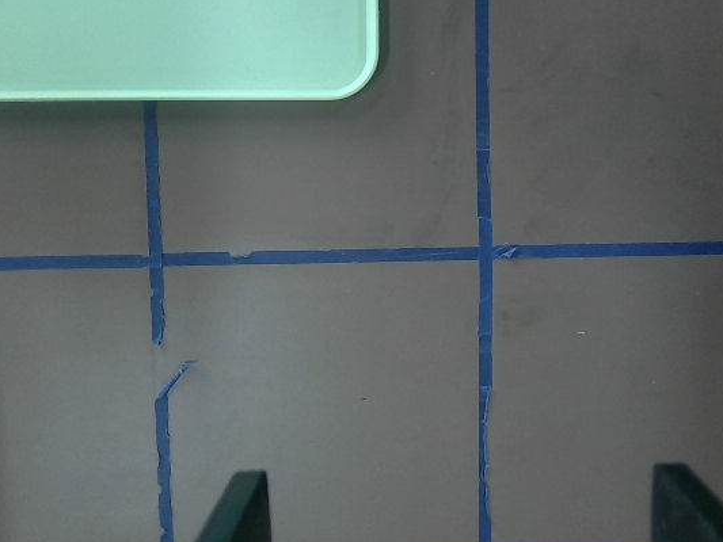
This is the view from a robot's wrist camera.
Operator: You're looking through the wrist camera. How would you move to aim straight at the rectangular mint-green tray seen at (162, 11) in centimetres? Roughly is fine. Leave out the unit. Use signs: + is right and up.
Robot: (-19, 20)
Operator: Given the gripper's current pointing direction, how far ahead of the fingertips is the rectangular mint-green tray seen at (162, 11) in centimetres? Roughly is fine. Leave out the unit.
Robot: 31
